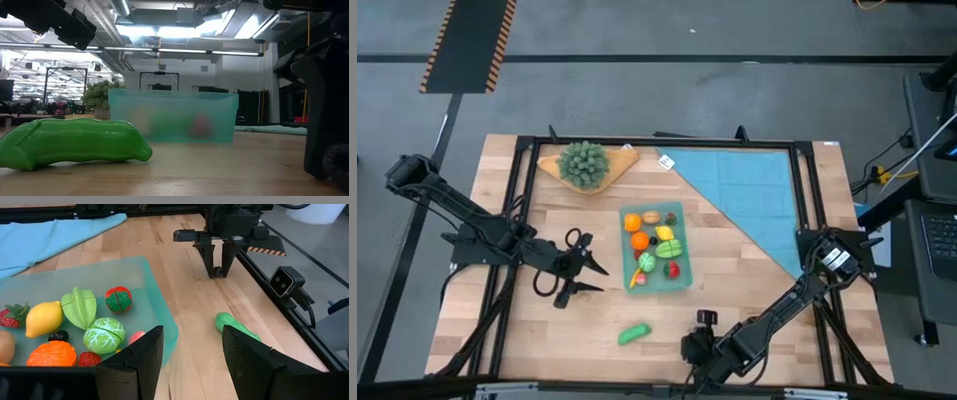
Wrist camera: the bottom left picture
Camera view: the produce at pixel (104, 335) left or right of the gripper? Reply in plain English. For alignment with the produce at pixel (104, 335), the direction of travel is left.
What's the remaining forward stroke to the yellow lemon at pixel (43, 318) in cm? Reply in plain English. In the pointing direction, the distance still to close between the jaws and the yellow lemon at pixel (43, 318) is 13.1cm.
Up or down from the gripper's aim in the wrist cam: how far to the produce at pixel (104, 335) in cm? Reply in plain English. Viewed through the wrist-mounted camera, the produce at pixel (104, 335) is displaced vertically from the gripper's boresight by 6.0cm down.
